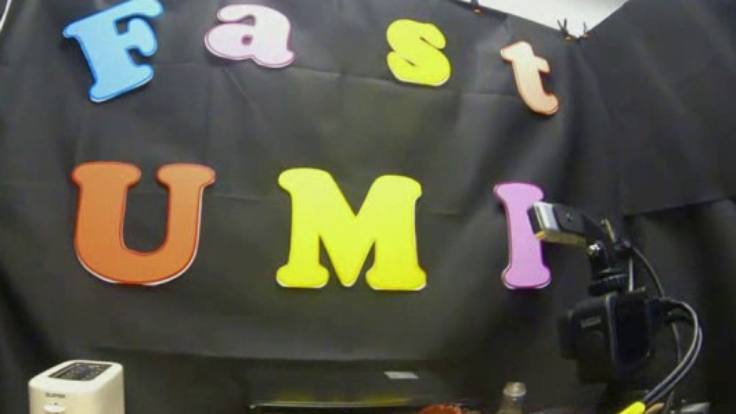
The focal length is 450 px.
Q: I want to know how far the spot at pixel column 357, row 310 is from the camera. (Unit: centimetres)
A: About 89.1 cm from the camera.
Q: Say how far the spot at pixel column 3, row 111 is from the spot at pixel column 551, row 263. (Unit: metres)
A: About 1.328 m apart.
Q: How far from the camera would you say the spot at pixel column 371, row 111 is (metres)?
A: Its depth is about 1.032 m.
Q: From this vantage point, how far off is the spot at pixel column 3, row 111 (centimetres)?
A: It's 69.3 cm away.
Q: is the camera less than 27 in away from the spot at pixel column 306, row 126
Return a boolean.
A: False
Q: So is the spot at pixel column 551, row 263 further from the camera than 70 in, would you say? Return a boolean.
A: False
